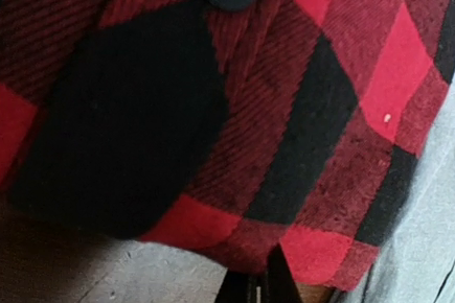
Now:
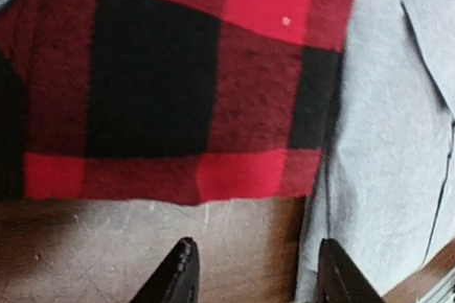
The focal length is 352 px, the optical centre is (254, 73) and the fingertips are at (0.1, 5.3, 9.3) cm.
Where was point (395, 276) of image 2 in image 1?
out of view
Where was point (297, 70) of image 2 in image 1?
[386, 166]
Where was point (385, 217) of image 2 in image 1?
[402, 297]
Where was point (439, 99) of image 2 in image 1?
out of view
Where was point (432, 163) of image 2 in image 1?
[448, 256]
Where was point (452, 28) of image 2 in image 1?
out of view
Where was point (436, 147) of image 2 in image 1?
out of view
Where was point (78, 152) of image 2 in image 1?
[242, 208]
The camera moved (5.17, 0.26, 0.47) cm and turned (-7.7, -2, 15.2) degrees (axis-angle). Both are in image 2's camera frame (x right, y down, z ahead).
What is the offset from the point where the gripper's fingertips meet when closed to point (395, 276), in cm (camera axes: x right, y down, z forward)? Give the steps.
In image 1: out of view, so can't triangulate
Depth ≈ 18.7 cm
Right of the camera ≈ 9.0 cm
Down from the camera ≈ 13.0 cm
Offset = (right, down, depth) − fingertips = (9.0, 13.0, 18.7) − (0.1, 5.3, 9.3) = (8.9, 7.7, 9.4) cm
Would closing now pinch that exact spot? no
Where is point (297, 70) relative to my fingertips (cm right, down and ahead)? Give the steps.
In image 1: (386, 166)
Lens distortion: too large to triangulate
Depth ≈ 12.1 cm
Right of the camera = (x − centre x) × depth / focal length = (297 − 254) × 12.1 / 352 = 1.5 cm
Down from the camera = (y − centre y) × depth / focal length = (70 − 73) × 12.1 / 352 = -0.1 cm
Offset = (right, down, depth) − fingertips = (1.5, -0.1, 12.1) − (0.1, 5.3, 9.3) = (1.4, -5.4, 2.8) cm
Would closing now pinch that exact spot? no
